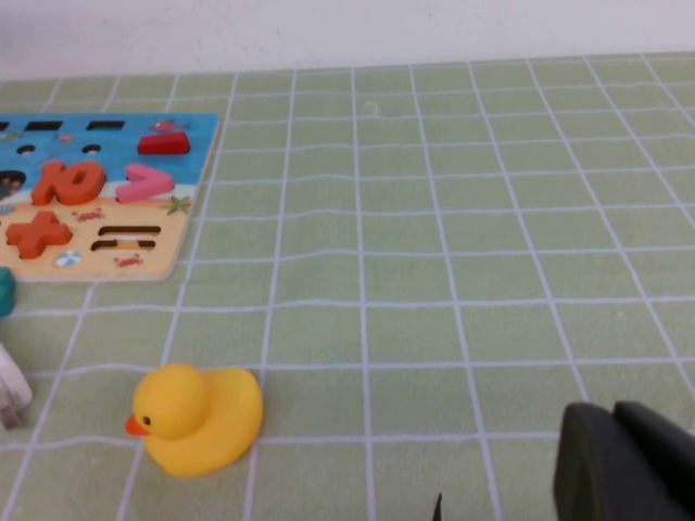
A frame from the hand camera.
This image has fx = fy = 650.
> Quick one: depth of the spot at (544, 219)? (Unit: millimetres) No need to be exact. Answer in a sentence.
Relative to the camera, the spot at (544, 219) sits at a depth of 426 mm.
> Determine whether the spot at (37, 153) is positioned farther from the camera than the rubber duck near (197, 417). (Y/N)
Y.
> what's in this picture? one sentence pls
A yellow toy duck sits on a green surface with a pale grid, with a colorful puzzle board at the upper left and part of a dark gripper at the lower right.
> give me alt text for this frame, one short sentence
A toy duck and a puzzle board on a green gridded surface.
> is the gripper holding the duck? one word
No
